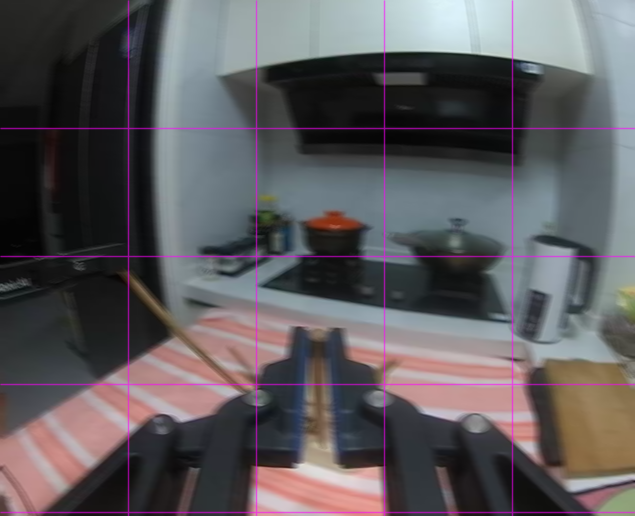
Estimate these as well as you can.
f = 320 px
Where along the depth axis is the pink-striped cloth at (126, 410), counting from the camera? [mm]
467 mm
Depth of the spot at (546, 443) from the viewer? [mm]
341 mm
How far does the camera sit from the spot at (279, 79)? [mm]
922 mm
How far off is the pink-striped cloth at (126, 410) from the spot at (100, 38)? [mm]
1452 mm
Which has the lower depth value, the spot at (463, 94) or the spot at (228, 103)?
the spot at (463, 94)
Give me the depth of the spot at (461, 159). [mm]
1099 mm
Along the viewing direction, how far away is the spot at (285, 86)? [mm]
997 mm
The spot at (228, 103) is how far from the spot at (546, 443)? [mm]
1354 mm
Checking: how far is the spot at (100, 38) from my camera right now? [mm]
886 mm
